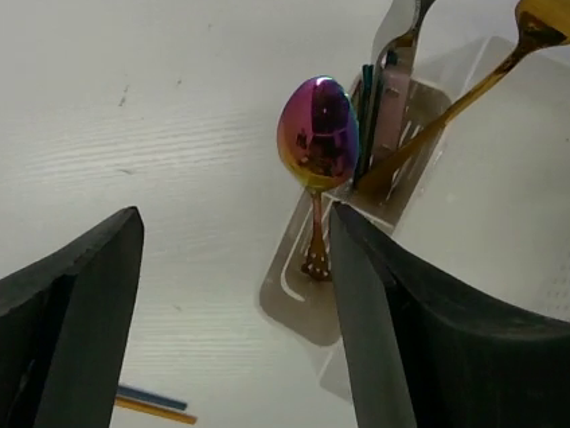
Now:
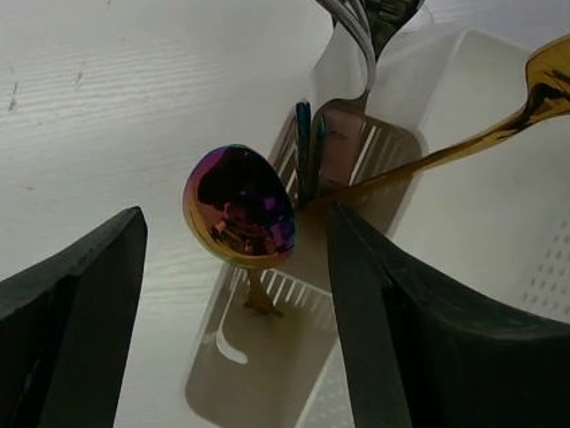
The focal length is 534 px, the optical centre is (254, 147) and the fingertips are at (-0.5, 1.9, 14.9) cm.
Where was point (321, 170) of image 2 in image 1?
[376, 136]
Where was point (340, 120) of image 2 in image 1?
[394, 77]
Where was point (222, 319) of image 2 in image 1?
[286, 262]
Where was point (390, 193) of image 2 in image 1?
[422, 155]
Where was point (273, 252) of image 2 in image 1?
[336, 176]
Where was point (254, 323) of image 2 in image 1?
[308, 282]
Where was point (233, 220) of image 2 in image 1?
[312, 155]
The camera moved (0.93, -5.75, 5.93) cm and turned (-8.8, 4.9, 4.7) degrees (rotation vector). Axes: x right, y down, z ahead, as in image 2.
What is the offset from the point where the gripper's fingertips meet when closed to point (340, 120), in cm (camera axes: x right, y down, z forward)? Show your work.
Same point in image 1: (394, 77)
Lens distortion: small
Corrected for the turn = (394, 77) rotated by (8.8, -4.9, -4.7) degrees = (340, -16)
Parallax in y = -16 - 120 = -136 px
Pixels from centre = -16 - 147 = -163 px
Depth = (focal length * move down - pixels from centre * move ahead) / parallax = (534 * (-5.75) - (-163) * 5.93) / (-136) = (-3070.5 - (-966.59)) / (-136) = -2103.91 / (-136) = 15.5 cm
Right of the camera = (x - centre x) * depth / focal length = (340 - 254) * 15.5 / 534 = 2.5 cm
Down from the camera = (y - centre y) * depth / focal length = (120 - 147) * 15.5 / 534 = -0.8 cm
From the fingertips = (right, down, depth) - fingertips = (2.5, -0.8, 15.5) - (-0.5, 1.9, 14.9) = (3.0, -2.7, 0.6) cm
Between the fingers? no
